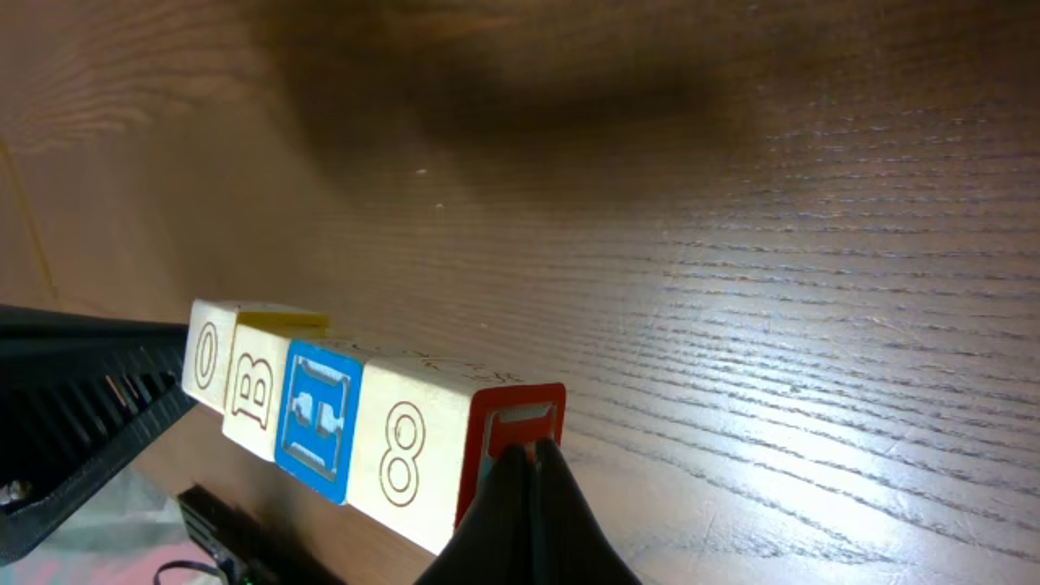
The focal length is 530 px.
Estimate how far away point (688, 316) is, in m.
0.181
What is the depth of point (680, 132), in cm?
16.6
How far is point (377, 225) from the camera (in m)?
0.269
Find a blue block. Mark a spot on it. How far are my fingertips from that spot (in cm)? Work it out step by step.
Where the fingertips would meet: at (514, 484), depth ≈ 9.5 cm
Blue block: at (322, 372), depth ≈ 11.5 cm
Forward = object depth - fingertip depth = 11.5 - 9.5 = 2.0 cm
Right of the fingertips ≈ -4.2 cm
Down from the fingertips ≈ -1.7 cm
Total distance = √(forward² + right² + down²) = √(2.0² + (-4.2)² + (-1.7)²) = 5.0 cm
